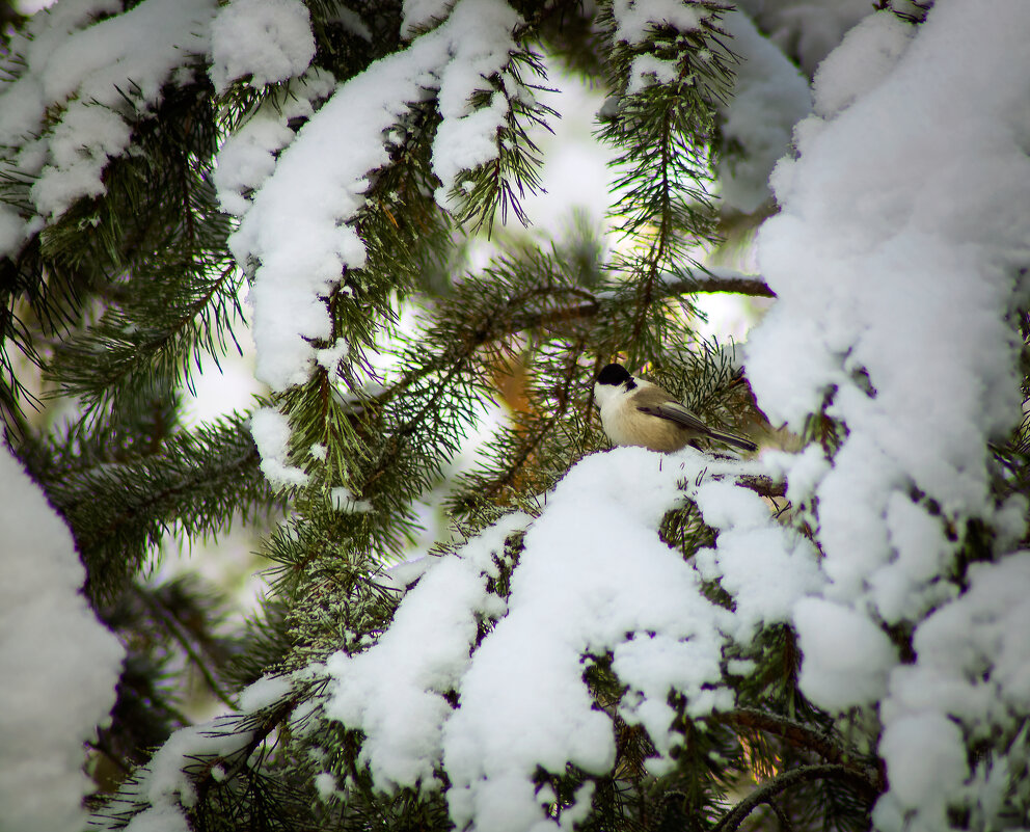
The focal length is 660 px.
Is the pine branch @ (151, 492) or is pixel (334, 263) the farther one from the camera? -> the pine branch @ (151, 492)
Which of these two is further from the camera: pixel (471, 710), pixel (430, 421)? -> pixel (430, 421)
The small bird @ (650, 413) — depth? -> about 48.0 centimeters
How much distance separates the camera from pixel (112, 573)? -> about 49.4 centimeters
